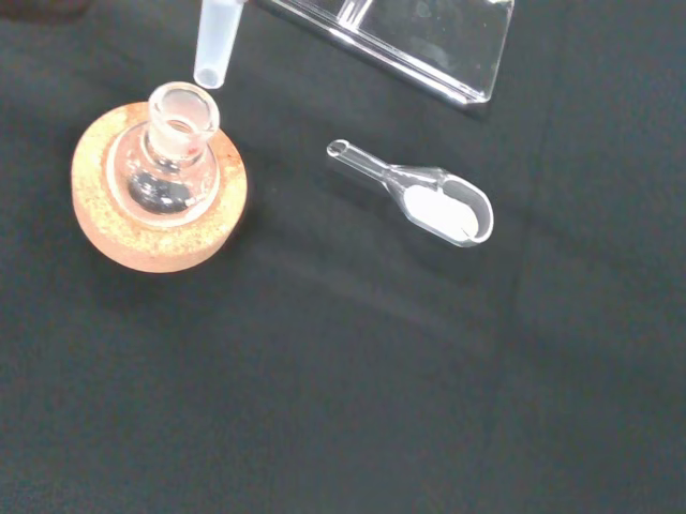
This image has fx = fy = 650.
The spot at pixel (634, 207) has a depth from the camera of 46 cm.
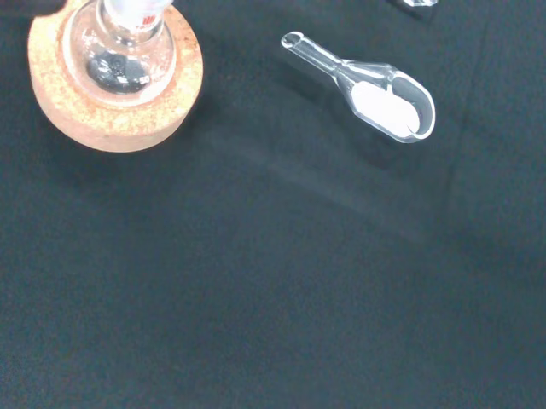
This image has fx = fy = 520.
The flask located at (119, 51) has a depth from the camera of 23 cm.
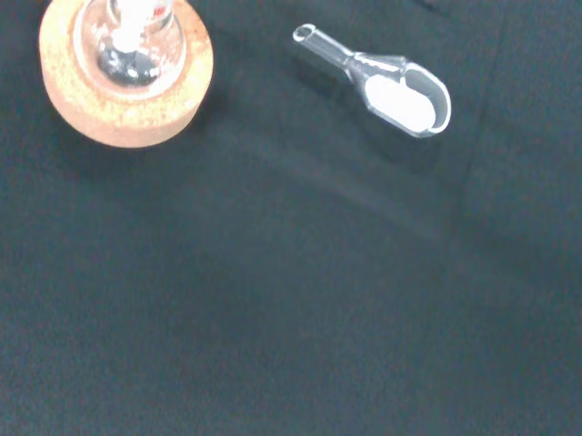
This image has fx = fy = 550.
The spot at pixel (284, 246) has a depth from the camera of 31 cm.
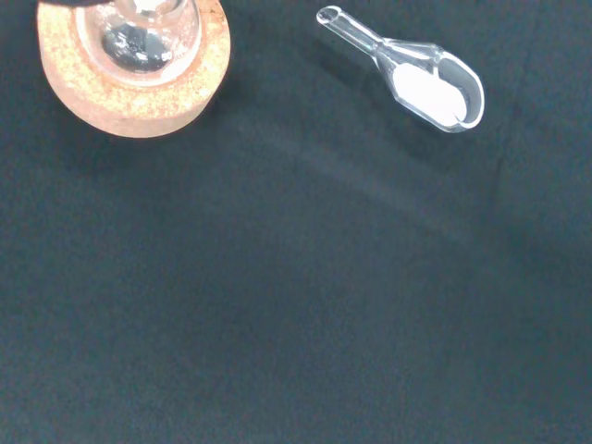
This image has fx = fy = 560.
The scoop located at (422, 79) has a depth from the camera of 31 cm.
